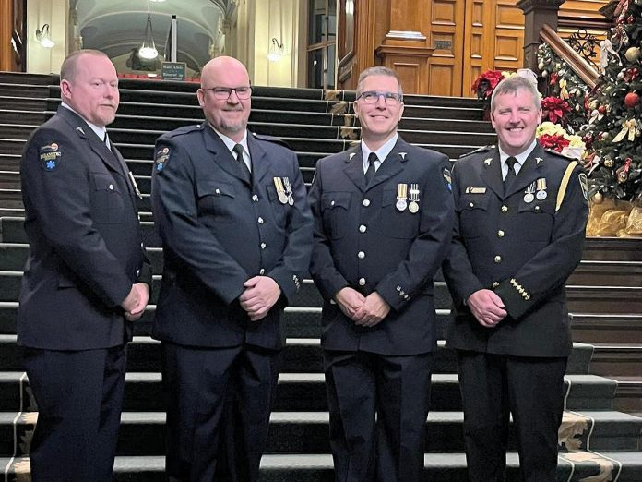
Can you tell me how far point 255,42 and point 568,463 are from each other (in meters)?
11.6

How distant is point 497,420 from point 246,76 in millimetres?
1363

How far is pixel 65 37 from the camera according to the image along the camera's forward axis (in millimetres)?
13289

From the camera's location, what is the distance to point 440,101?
7.28 m

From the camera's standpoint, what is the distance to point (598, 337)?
425 centimetres

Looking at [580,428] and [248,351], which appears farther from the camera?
[580,428]

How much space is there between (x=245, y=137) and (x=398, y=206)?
550 millimetres

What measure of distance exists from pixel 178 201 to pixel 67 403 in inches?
26.9

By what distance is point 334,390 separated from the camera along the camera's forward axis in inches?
109

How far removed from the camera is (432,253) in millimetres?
2713

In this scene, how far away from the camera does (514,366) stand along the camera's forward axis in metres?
2.74

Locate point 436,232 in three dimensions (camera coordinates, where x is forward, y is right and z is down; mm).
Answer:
(2738, 372, -28)

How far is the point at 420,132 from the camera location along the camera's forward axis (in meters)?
6.62

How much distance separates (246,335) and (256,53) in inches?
469

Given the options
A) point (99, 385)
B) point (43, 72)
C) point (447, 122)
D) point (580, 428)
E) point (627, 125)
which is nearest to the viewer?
point (99, 385)

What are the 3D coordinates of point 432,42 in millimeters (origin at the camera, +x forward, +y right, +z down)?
(9234, 1205, -2155)

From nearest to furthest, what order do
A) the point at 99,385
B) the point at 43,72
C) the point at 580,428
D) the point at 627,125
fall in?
the point at 99,385 → the point at 580,428 → the point at 627,125 → the point at 43,72

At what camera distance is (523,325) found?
2744mm

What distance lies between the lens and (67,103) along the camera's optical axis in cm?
261

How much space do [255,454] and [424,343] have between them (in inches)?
25.5

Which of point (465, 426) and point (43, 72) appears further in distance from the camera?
point (43, 72)

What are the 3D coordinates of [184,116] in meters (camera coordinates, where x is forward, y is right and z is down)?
(6.34, -1.01, -0.92)
